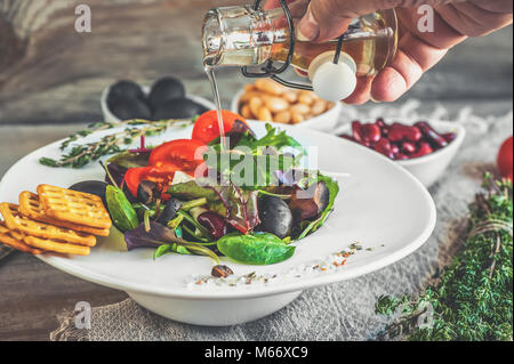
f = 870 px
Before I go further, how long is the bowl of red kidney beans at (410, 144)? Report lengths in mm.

85 millimeters

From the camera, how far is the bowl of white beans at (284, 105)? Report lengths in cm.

66.2 centimeters

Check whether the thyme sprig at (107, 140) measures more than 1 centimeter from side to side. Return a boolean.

True

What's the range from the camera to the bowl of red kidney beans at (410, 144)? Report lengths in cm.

61.2 centimeters

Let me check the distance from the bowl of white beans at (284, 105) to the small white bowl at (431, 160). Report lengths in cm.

12.4 centimeters

